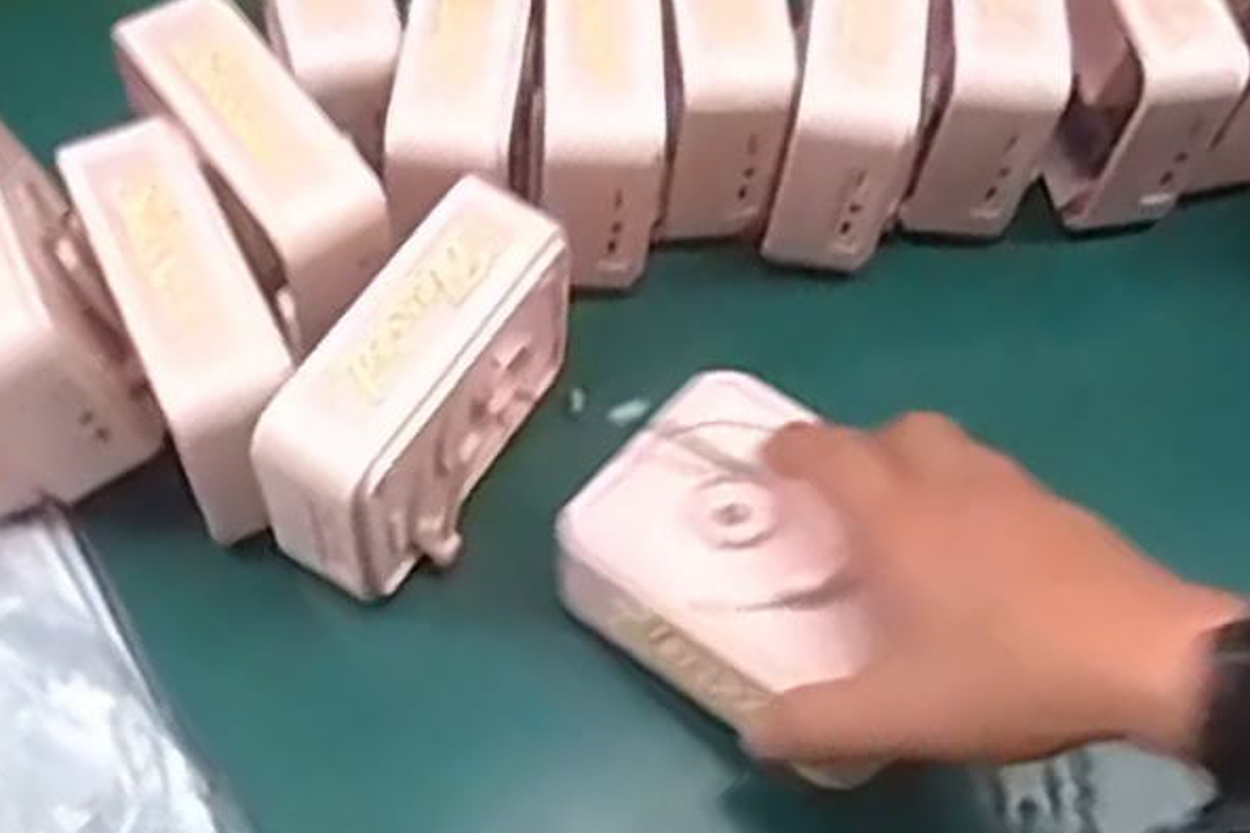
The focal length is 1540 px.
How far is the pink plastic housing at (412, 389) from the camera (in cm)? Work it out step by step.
Opposite edges: (519, 199), (307, 571)
Actual span ≈ 14.6 cm
Span in the image = √((519 - 307)² + (571 - 199)²) = 428 px
Depth = focal length × actual span / span in the image = 1540 × 14.6 / 428 = 52.5 cm
